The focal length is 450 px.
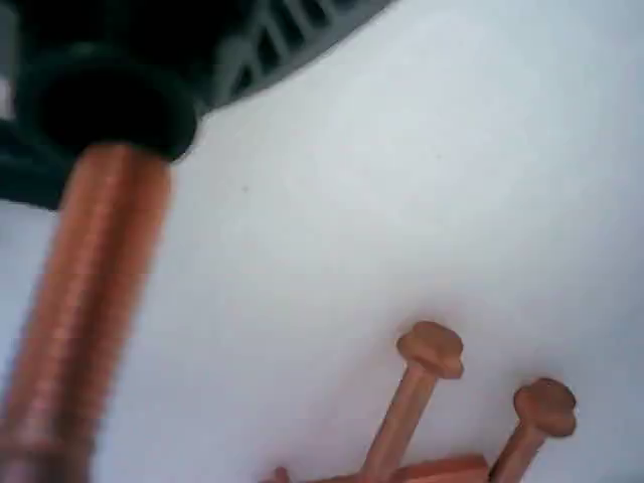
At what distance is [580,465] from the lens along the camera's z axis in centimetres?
18.2

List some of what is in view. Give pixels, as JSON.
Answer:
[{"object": "black sleeve", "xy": [102, 101]}]
